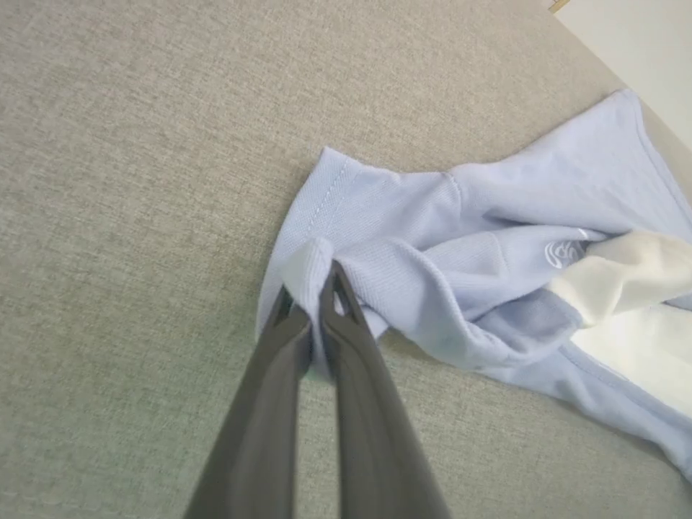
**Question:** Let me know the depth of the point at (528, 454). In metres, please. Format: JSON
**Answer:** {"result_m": 0.193}

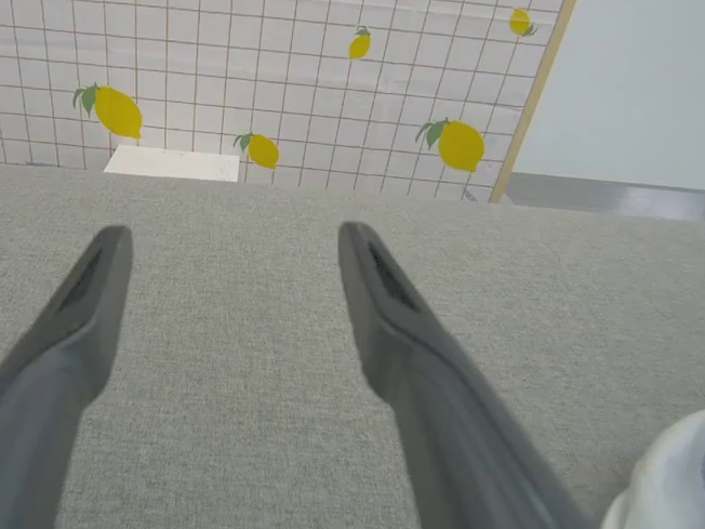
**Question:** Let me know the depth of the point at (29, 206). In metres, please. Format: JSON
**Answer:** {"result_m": 0.316}

